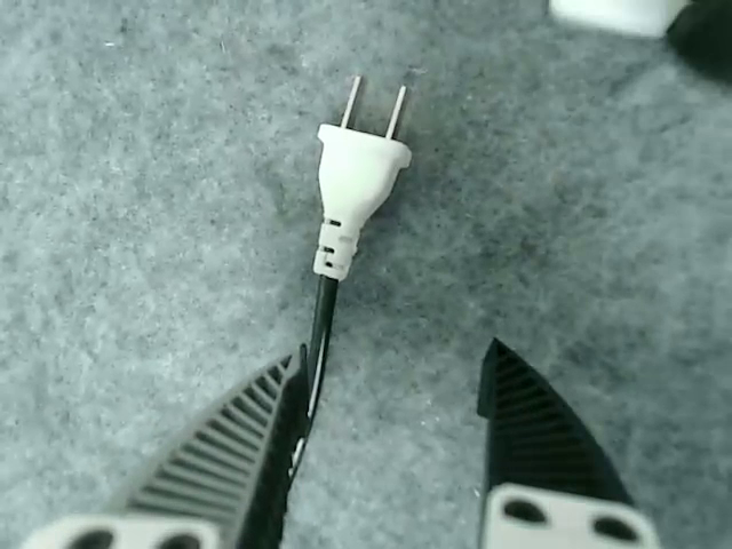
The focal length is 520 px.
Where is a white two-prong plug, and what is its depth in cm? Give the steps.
Pixel: (361, 162)
Edge pixels: (319, 177), (394, 180)
Size in pixels = √((394 - 319)² + (180 - 177)²) = 75 px
Physical size ≈ 2.0 cm
Distance = focal length × physical size / size in pixels = 520 × 2.0 / 75 = 13.9 cm
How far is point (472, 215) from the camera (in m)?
0.138
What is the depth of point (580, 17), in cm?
13.1
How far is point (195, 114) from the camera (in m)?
0.155
